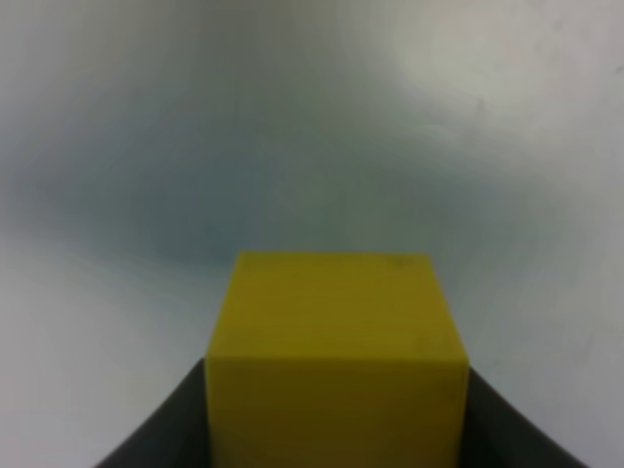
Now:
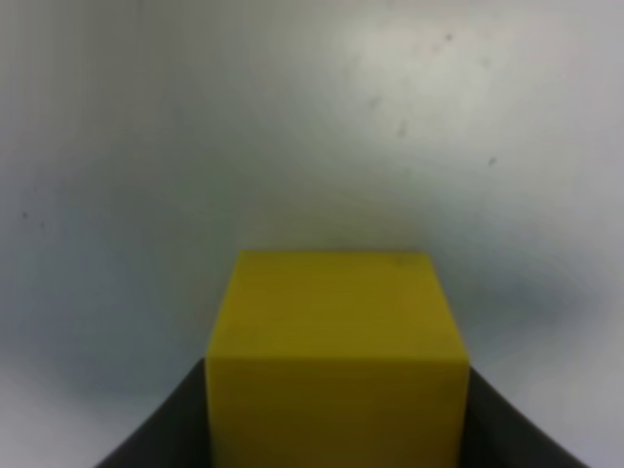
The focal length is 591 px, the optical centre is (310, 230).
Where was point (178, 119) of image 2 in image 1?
out of view
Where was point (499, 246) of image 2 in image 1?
[602, 141]
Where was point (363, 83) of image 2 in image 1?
out of view
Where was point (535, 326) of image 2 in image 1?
[609, 223]
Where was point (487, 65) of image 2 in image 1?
out of view
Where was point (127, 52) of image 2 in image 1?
out of view
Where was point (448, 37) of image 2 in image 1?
out of view
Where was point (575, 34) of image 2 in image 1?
out of view
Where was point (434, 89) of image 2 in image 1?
out of view
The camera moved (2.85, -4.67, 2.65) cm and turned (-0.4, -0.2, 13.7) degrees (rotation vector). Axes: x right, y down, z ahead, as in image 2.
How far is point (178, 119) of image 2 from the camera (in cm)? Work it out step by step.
Same point in image 1: out of view, so can't triangulate
Estimated depth: about 12.2 cm
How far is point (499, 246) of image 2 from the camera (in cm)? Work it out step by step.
Same point in image 1: (602, 141)
Lens distortion: small
With the camera's turn undone = (602, 141) rotated by (0.4, 0.2, -13.7) degrees = (575, 70)
Parallax in y = 70 - 246 = -176 px
Pixels from centre = 70 - 230 = -160 px
Depth = (focal length * move down - pixels from centre * move ahead) / parallax = (591 * (-4.67) - (-160) * 2.65) / (-176) = (-2759.97 - (-424)) / (-176) = -2335.97 / (-176) = 13.3 cm
